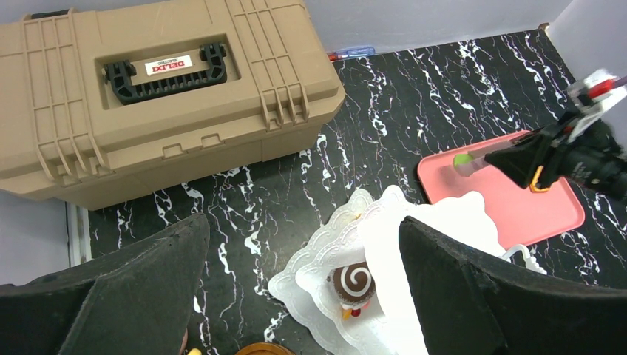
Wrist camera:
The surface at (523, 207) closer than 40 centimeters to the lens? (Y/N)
N

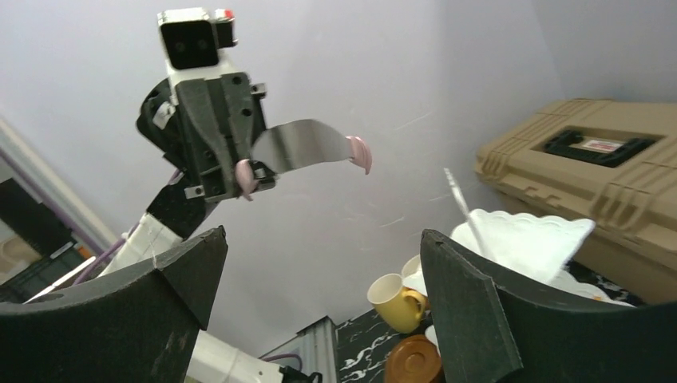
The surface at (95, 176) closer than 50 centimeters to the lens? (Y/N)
N

